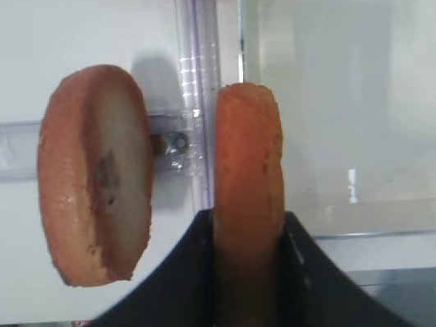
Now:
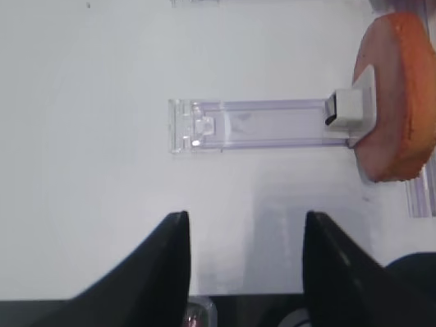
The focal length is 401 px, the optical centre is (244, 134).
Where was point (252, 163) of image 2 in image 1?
[15, 196]
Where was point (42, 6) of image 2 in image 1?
out of view
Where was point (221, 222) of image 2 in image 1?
out of view
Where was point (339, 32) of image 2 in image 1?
[106, 21]
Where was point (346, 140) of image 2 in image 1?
hidden
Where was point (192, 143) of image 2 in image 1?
out of view
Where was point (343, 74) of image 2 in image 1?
hidden
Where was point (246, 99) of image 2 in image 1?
out of view
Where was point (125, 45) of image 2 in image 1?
out of view
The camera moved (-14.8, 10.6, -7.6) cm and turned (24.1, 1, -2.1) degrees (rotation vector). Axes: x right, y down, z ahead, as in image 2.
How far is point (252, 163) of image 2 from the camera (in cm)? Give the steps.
Same point in image 1: (15, 196)
Lens distortion: small
With the camera's turn undone = (15, 196) rotated by (-24.1, -1, 2.1) degrees = (-41, 384)
Shift in x = -41 − 252 = -293 px
Pixels from centre = -41 − 244 = -285 px
Depth = (focal length × move right − pixels from centre × move ahead) ÷ shift = (401 × (-14.8) − (-285) × (-7.6)) ÷ (-293) = (-5934.8 − 2166) ÷ (-293) = -8100.8 ÷ (-293) = 27.6 cm
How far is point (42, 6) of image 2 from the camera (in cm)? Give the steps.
Same point in image 1: out of view, so can't triangulate
Depth by eye ≈ 30.4 cm
